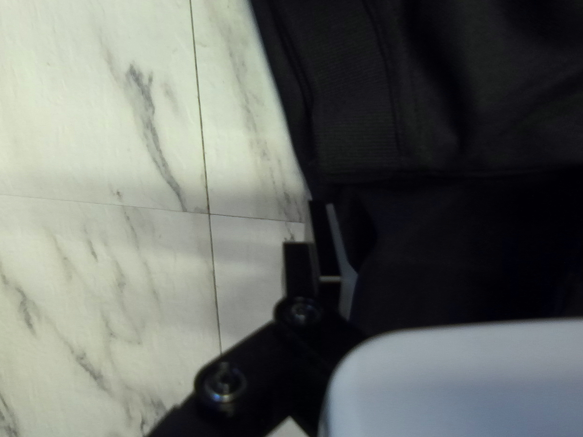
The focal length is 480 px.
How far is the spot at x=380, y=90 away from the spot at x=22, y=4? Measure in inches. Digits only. 6.7
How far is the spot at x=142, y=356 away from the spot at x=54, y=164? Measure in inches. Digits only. 4.9
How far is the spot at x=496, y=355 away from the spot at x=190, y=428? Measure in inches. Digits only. 2.2
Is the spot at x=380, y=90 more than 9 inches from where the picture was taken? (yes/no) No.
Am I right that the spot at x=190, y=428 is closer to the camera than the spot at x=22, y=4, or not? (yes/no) Yes.
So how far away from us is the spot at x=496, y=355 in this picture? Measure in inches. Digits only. 3.1
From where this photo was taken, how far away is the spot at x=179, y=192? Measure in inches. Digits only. 9.4
